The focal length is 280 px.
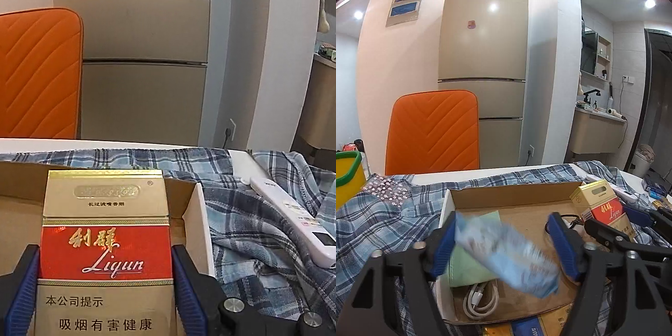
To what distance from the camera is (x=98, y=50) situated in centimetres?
86.3

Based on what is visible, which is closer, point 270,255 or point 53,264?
point 53,264

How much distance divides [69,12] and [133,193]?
0.460 meters

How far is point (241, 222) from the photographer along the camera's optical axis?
0.795 ft

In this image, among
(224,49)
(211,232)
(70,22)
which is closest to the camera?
(211,232)

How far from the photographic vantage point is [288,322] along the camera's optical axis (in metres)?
0.076

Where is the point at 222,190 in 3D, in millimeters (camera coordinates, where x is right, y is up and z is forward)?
(54, -21, 275)

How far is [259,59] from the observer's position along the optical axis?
3.448 feet

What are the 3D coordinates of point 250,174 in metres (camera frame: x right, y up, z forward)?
(0.102, -0.007, 0.332)

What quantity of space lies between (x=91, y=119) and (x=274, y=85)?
752 millimetres

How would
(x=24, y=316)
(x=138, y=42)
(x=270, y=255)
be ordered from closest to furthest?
(x=24, y=316)
(x=270, y=255)
(x=138, y=42)

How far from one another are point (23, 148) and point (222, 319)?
13.01 inches

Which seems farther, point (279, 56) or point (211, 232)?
point (279, 56)

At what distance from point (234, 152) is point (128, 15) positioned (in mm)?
675

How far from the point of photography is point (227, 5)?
1.290 meters

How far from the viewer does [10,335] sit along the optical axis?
60mm

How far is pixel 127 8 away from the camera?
79.8cm

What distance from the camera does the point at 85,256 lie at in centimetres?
10.5

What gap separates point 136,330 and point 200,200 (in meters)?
0.129

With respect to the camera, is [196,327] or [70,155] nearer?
[196,327]

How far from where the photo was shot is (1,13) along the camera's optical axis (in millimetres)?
1133

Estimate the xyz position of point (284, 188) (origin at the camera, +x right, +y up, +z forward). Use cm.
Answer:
(13.6, -2.2, 30.1)

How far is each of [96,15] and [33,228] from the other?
815 millimetres
